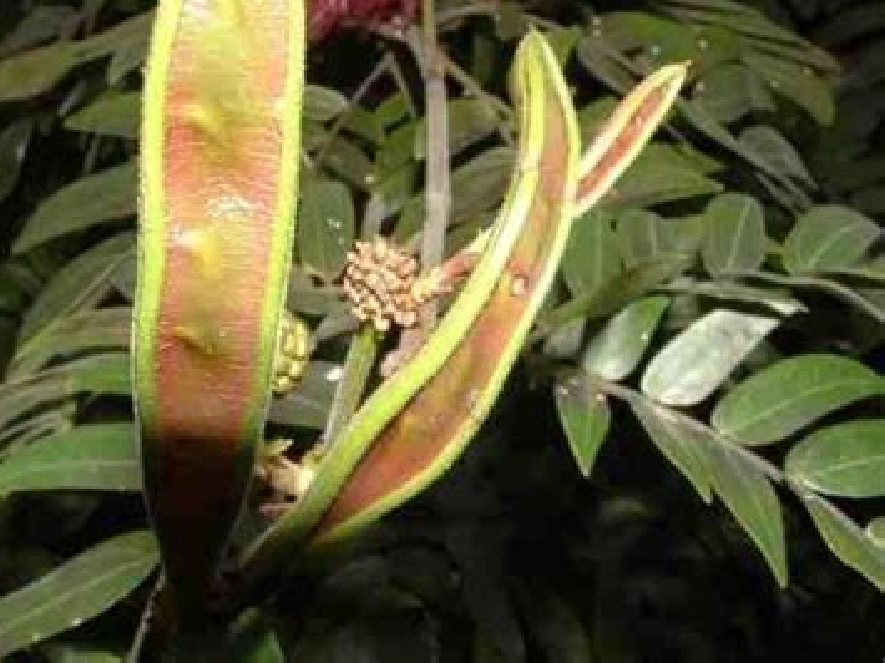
Prompt: Of the stem at pixel (432, 113) and the blurred leaf at pixel (71, 462), which lies nearer to the camera?
Response: The blurred leaf is the nearer one.

Prompt: How far from point (193, 310) is the cluster of seed at pixel (385, 285)?
Response: Close to 53mm.

Prompt: Looking at this photo, what's the depth of the cluster of seed at pixel (385, 285)?
Response: Approximately 400mm.

Prompt: How much further from the lens than the curved seed pod at pixel (215, 220) is the green leaf at pixel (38, 392)?
Response: By about 165mm.

Prompt: How far back from the lens is point (193, 310)?
Response: That's 353mm.

Prompt: Where along the depth axis is point (190, 138), counting from the camera?
Response: Roughly 345mm from the viewpoint.

